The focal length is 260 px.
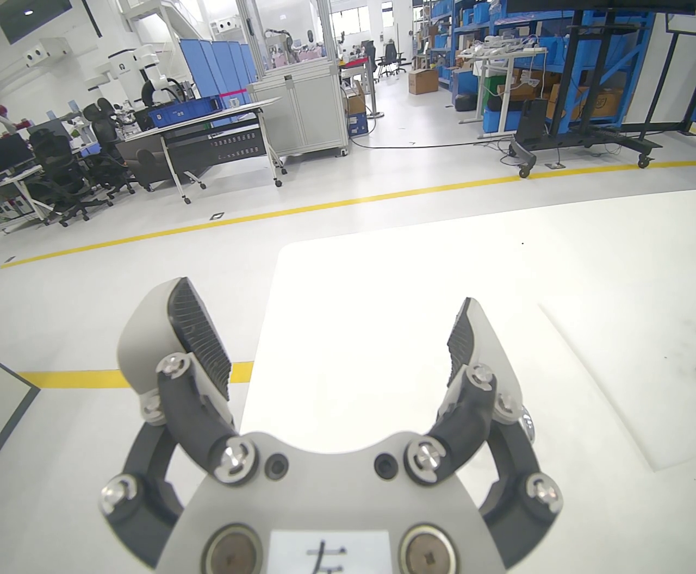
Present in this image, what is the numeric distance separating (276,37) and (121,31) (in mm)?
2066

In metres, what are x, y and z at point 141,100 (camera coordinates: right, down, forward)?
(-2.381, -2.252, 2.942)

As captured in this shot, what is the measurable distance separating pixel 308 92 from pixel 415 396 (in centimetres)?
334.4

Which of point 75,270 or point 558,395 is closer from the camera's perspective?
point 558,395

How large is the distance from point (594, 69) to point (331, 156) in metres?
2.456

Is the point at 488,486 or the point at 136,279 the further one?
the point at 136,279

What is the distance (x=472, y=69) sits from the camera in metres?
3.594

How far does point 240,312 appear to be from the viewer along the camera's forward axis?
4.708 ft

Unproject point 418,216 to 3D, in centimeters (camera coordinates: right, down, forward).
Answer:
(57.9, -51.3, 186.7)

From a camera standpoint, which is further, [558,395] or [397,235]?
[397,235]

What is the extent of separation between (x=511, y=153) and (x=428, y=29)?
15.923ft

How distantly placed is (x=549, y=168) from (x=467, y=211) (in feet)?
3.102

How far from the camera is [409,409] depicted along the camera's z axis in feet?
0.876

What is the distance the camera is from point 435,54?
4948mm

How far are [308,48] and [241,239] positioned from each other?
2344 millimetres

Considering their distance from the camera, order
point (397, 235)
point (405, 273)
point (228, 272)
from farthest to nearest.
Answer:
point (228, 272)
point (397, 235)
point (405, 273)

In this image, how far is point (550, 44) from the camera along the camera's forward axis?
2.149 m

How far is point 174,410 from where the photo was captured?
6.9cm

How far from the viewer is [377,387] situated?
28.8 centimetres

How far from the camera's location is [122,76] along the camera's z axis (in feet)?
9.069

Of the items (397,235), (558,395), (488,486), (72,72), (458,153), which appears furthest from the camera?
(72,72)

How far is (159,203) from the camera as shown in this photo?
9.587ft

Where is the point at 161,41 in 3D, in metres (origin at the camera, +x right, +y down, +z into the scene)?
(-2.764, -3.836, 3.696)
